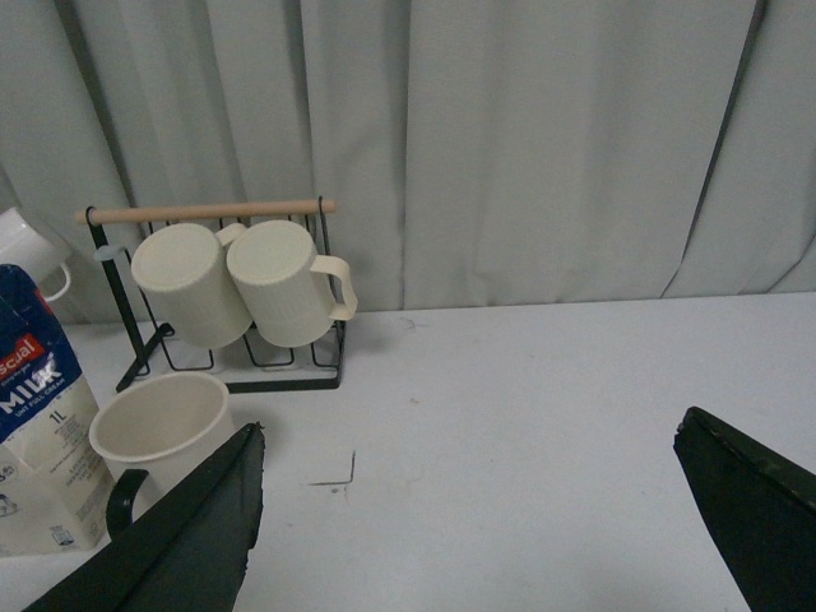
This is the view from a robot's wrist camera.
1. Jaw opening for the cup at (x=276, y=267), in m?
Approximately 0.087 meters
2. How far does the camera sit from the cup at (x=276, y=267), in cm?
Approximately 41.9 centimeters
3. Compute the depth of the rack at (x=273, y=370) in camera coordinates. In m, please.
Approximately 0.535 meters
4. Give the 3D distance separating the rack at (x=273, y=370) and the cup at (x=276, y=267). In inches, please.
Approximately 6.1 inches
